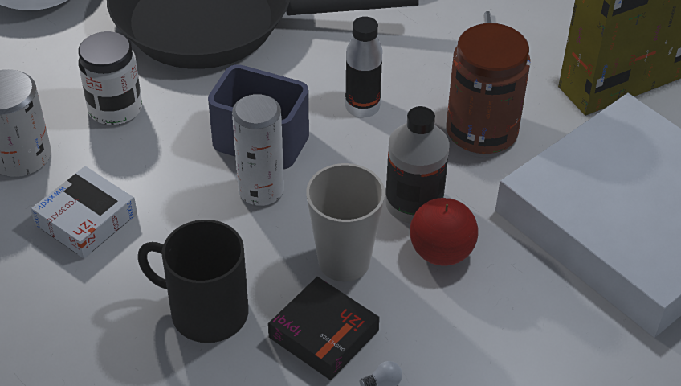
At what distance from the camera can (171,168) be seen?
1446 mm

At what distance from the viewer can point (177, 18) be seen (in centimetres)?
162.1

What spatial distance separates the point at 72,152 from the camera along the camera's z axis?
1462mm

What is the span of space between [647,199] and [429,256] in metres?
0.253

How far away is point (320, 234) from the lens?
50.39 inches

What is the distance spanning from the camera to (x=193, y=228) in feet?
4.139

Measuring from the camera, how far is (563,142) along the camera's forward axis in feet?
4.616

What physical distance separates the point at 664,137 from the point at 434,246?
0.319 meters

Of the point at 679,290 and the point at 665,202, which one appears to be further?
the point at 665,202

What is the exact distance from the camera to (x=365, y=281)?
1335 millimetres

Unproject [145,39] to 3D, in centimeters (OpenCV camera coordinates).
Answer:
(-25.5, -20.1, 159.4)

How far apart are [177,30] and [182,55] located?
0.334 feet

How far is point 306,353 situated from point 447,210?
21.9cm

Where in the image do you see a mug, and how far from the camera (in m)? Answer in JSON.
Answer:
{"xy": [202, 260], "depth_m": 1.303}

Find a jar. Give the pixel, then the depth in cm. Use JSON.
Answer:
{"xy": [487, 88], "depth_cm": 137.9}

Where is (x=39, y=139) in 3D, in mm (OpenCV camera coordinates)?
(-348, -62, 1412)

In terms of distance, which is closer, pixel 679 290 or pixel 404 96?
pixel 679 290

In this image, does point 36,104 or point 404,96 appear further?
point 404,96

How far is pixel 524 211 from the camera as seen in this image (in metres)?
1.360
